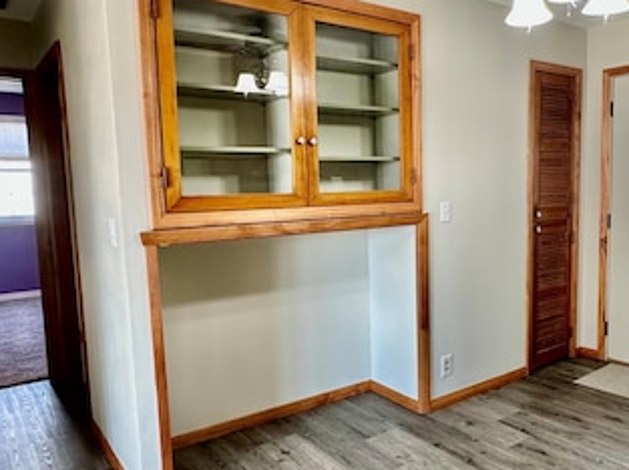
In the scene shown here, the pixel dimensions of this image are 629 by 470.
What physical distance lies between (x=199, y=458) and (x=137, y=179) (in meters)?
1.49

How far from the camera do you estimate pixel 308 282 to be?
3.49 metres

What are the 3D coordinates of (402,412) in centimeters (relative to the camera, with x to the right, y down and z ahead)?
(55, 107, 333)

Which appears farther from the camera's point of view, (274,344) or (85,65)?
(274,344)

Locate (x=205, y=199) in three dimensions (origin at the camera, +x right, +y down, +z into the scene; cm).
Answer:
(-44, -15, 253)

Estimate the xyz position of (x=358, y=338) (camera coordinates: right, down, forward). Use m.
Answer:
(0.32, 0.68, 3.68)

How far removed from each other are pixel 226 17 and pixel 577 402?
113 inches

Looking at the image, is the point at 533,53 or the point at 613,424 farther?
the point at 533,53

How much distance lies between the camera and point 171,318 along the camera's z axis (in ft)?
10.2

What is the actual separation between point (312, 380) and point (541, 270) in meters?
1.73

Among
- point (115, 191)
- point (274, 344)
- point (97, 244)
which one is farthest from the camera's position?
point (274, 344)

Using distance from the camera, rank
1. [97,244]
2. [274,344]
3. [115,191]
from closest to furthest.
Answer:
1. [115,191]
2. [97,244]
3. [274,344]

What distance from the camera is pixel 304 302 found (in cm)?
348

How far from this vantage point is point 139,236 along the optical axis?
94.8 inches

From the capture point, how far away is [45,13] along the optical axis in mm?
3569

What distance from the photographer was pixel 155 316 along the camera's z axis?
8.16 feet

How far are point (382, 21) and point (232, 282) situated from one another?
5.36ft

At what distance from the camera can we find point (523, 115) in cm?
355

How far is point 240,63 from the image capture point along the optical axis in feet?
8.85

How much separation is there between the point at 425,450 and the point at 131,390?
1.43 m

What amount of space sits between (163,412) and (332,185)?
4.26 feet

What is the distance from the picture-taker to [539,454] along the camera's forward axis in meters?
2.66

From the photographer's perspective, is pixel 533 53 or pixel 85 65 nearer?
pixel 85 65
